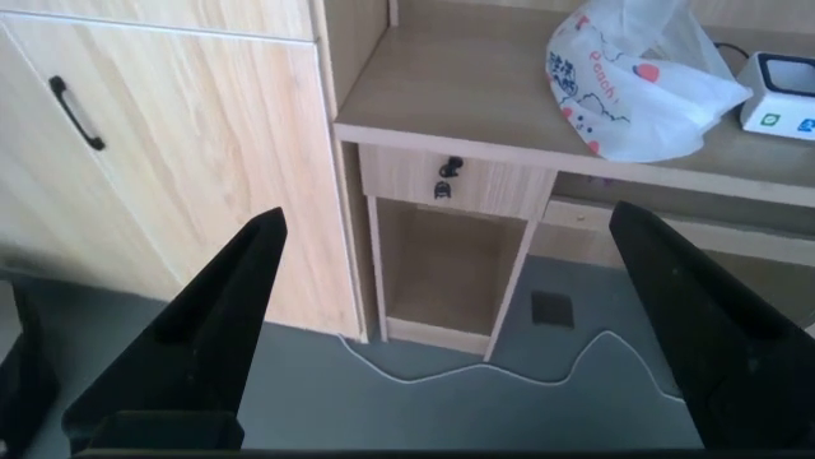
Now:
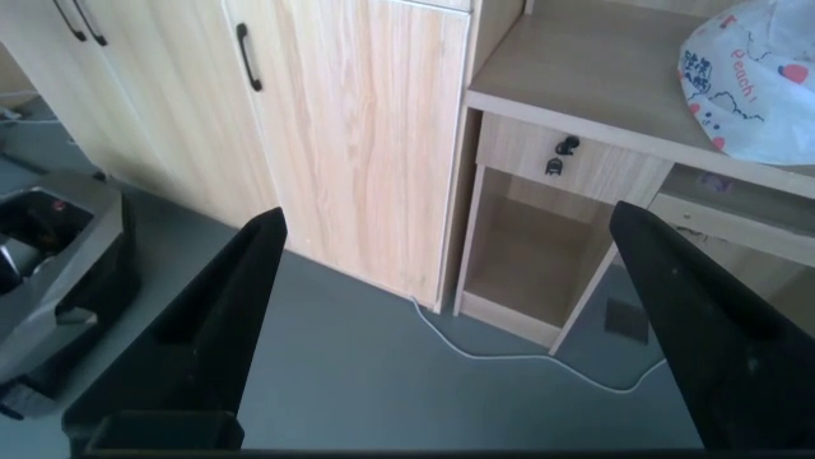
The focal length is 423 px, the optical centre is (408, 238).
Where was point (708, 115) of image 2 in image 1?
[580, 118]
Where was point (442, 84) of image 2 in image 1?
[305, 120]
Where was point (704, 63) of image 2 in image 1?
[568, 65]
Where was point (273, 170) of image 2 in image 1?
[147, 229]
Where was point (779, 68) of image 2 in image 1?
[634, 68]
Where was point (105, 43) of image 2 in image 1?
out of view
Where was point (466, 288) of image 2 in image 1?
[389, 314]
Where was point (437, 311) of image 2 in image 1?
[365, 341]
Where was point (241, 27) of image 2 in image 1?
[55, 81]
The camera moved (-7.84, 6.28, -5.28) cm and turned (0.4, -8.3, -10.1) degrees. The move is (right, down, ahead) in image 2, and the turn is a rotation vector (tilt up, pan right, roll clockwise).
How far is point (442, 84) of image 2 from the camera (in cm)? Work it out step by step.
Same point in image 1: (305, 120)
Lens distortion: small
With the camera's turn undone = (305, 120) rotated by (-0.4, 8.3, 10.1) degrees = (389, 115)
Shift in x = 389 - 442 = -53 px
Pixels from centre = 389 - 408 = -19 px
Depth = (focal length * move right - pixels from centre * move ahead) / shift = (423 * (-7.84) - (-19) * (-5.28)) / (-53) = (-3316.32 - 100.32) / (-53) = -3416.64 / (-53) = 64.5 cm
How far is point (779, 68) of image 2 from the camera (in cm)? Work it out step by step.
Same point in image 1: (634, 68)
Lens distortion: small
With the camera's turn undone = (634, 68) rotated by (-0.4, 8.3, 10.1) degrees = (749, 107)
Shift in y = 107 - 68 = 39 px
Pixels from centre = 107 - 238 = -131 px
Depth = (focal length * move down - pixels from centre * move ahead) / shift = (423 * 6.28 - (-131) * (-5.28)) / 39 = (2656.44 - 691.68) / 39 = 1964.76 / 39 = 50.4 cm
